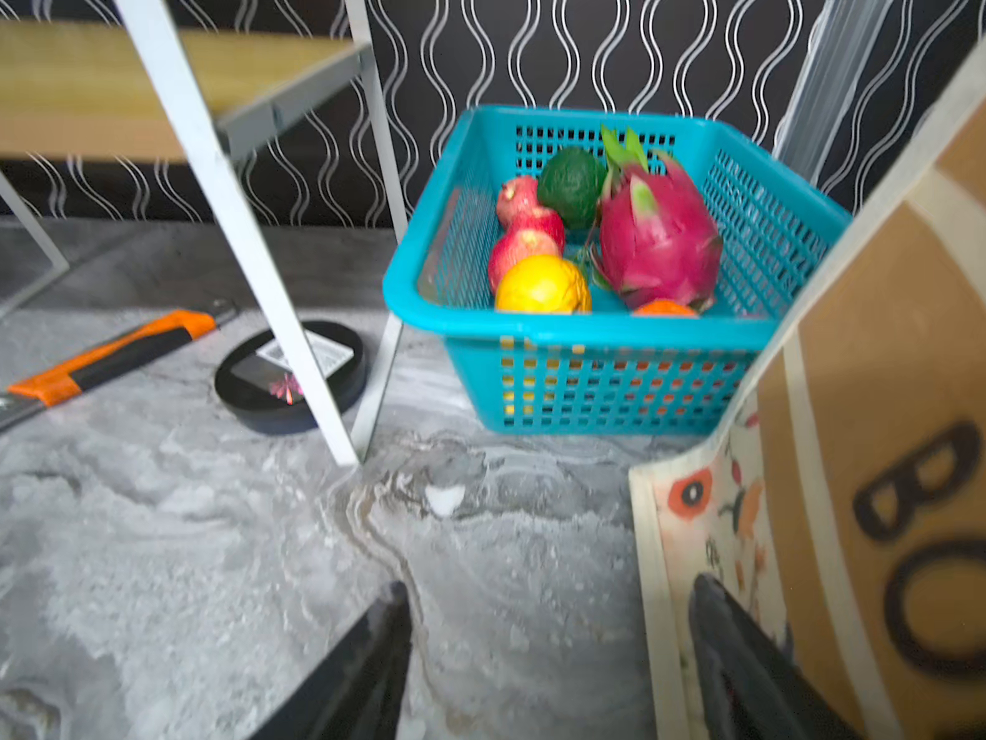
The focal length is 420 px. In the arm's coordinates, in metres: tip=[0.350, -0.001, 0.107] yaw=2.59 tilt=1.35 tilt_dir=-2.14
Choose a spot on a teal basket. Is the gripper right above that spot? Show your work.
Teal basket: at (558, 331)
Going straight down, the gripper lands at: (530, 726)
Gap right in the picture ≈ 0.004 m
Gap up in the picture ≈ 0.089 m
Picture right, in the arm's axes = (cos(yaw), sin(yaw)) = (cos(2.59), sin(2.59)) = (-0.852, 0.524)
Picture up, in the arm's axes = (-sin(yaw), cos(yaw)) = (-0.524, -0.852)
Move = gap right · picture right + gap up · picture up = 0.004 · (-0.852, 0.524) + 0.089 · (-0.524, -0.852) = (-0.050, -0.074) m
Goal = tip + move = (0.350, -0.001) + (-0.050, -0.074) = (0.300, -0.075) m
Distance to move = √((-0.050)² + (-0.074)²) = 0.089 m
Lined up (within 0.02 m)? 0.089 ≥ 0.02, so no
